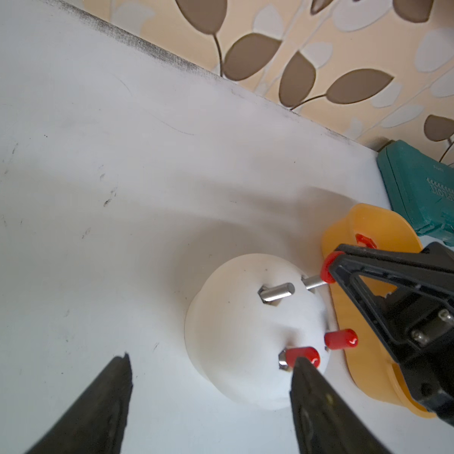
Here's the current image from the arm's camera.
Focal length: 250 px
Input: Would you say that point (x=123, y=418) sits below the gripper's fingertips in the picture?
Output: Yes.
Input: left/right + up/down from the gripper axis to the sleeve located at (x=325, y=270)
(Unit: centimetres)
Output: You'd move 8.5 centimetres to the right and 2.4 centimetres down.
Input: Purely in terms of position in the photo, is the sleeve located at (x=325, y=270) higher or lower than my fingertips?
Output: In the photo, the sleeve located at (x=325, y=270) appears higher than the fingertips.
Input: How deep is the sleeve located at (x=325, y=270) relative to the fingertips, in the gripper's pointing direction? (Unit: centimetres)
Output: Roughly 9.2 centimetres ahead of the tips.
